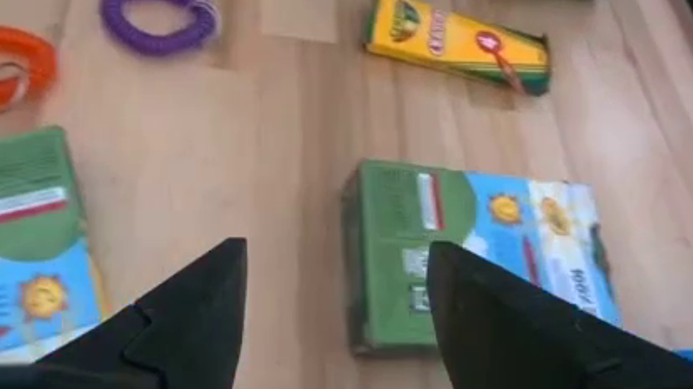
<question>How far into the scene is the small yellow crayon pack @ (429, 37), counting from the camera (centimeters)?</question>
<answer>roughly 28.0 cm</answer>
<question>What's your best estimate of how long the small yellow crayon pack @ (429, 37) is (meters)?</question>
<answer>roughly 0.099 m</answer>
